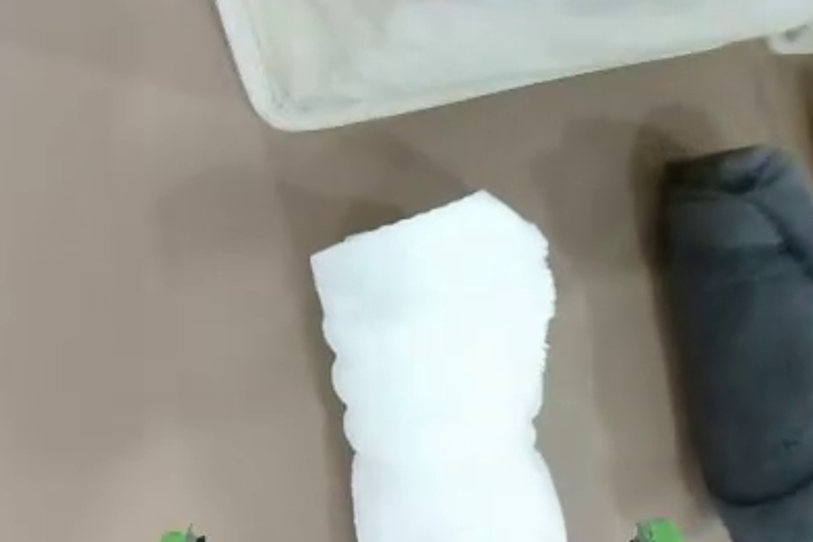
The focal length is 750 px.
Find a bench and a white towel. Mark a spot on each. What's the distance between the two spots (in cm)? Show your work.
Bench: pixel (17, 348), depth ≈ 24.6 cm
White towel: pixel (441, 449), depth ≈ 24.9 cm
Gap in the image plane ≈ 15.6 cm
Depth gap = 24.9 − 24.6 = 0.3 cm
Straight-line distance = √(gap in the image plane² + depth gap²) = √(15.6² + 0.3²) = 15.6 cm
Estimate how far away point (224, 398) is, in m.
0.280
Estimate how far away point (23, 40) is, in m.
0.239
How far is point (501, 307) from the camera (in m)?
0.249
